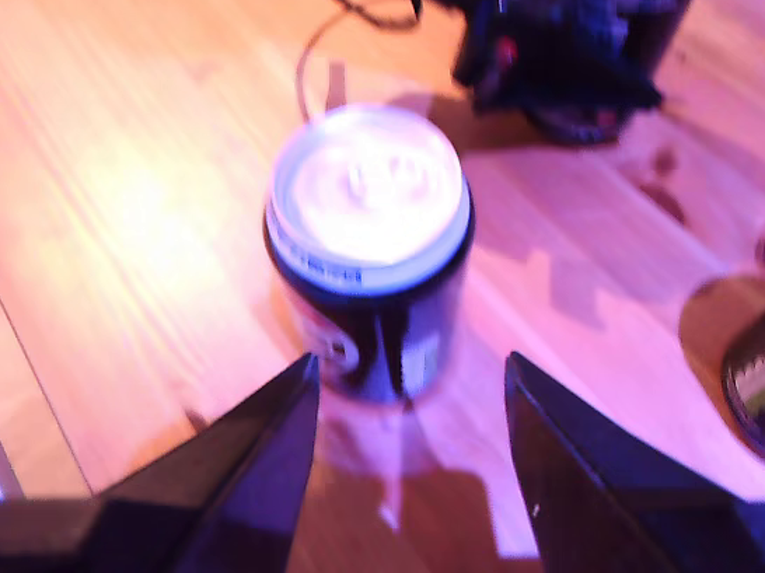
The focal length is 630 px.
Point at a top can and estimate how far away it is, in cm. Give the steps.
Pixel: (369, 205)
Edges: (269, 200), (468, 200)
Span in pixels = 468 − 269 = 199 px
Actual span ≈ 5.6 cm
Distance = focal length × actual span ÷ span in pixels = 630 × 5.6 ÷ 199 = 17.7 cm
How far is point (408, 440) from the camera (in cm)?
25.3
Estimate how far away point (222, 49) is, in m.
0.369
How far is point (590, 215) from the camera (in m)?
0.308
